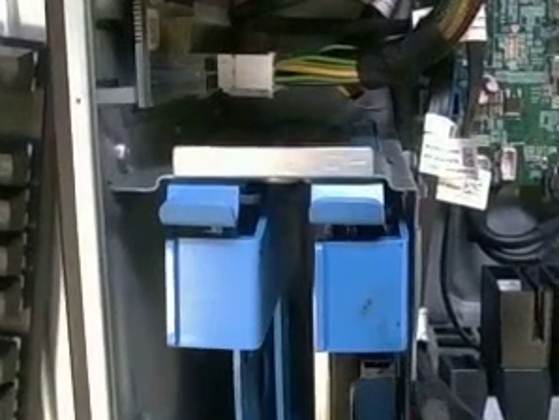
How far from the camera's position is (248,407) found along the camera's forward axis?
0.21m

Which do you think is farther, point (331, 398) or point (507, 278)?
point (507, 278)

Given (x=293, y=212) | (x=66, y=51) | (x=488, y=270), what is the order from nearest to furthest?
(x=66, y=51) → (x=293, y=212) → (x=488, y=270)

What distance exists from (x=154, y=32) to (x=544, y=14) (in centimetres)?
17.0

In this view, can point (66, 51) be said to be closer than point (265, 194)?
Yes

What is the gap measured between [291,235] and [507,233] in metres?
0.14

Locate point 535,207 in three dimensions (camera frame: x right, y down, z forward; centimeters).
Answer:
(10.7, -0.1, 30.1)

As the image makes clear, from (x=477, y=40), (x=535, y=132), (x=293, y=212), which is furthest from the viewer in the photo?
(x=535, y=132)

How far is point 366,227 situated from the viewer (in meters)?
0.17

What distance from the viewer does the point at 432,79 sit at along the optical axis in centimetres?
24.6

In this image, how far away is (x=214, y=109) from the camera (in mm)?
221

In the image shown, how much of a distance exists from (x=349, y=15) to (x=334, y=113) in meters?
0.07

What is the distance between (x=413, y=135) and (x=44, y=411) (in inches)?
8.81

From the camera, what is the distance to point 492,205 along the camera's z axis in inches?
12.01

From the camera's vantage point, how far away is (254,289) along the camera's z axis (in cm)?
17.1

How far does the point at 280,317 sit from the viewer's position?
0.21 m

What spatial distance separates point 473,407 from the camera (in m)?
0.23

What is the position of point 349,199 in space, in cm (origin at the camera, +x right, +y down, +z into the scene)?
(1.5, -0.2, 16.0)

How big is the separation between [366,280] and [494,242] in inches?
5.39

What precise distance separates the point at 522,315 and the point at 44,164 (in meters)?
0.21

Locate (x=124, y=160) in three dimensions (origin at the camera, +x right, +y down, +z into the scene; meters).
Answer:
(-0.035, -0.011, 0.170)

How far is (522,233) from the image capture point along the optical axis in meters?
0.29

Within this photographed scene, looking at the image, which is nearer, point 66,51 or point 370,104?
point 66,51
